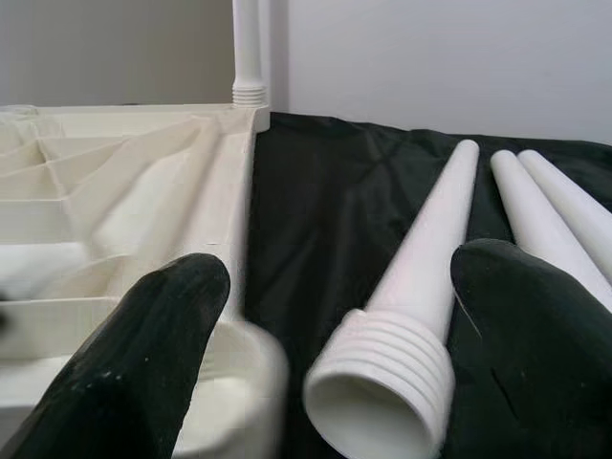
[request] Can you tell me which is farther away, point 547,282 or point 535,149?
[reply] point 535,149
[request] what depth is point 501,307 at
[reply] 0.079 m
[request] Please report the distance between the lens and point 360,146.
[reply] 0.564 m
